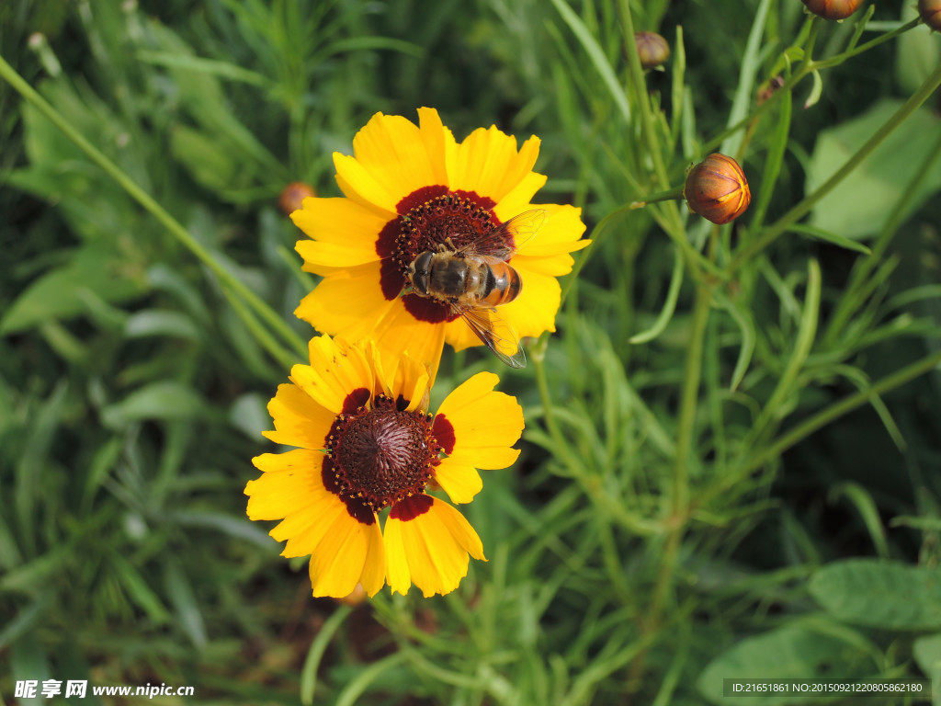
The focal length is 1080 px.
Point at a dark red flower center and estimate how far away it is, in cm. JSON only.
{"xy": [427, 234], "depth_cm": 12.1}
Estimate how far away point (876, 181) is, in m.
0.176
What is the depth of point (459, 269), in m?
0.117
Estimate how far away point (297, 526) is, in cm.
11.3
